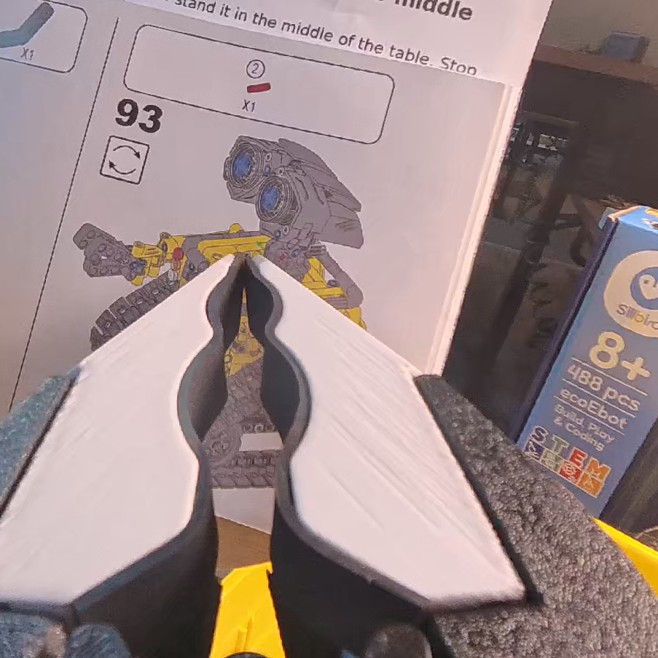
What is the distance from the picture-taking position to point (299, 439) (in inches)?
3.63

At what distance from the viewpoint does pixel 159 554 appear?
6.6 centimetres

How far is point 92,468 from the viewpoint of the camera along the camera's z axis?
7.5 centimetres

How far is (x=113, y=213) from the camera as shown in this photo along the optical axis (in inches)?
5.92

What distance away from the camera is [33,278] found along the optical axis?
0.149 metres

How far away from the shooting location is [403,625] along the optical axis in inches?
2.50

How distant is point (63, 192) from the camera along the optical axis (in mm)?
150

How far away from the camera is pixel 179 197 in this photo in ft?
0.497

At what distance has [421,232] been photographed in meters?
0.152

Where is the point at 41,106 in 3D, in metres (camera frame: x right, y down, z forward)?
(-0.080, -0.061, 0.150)
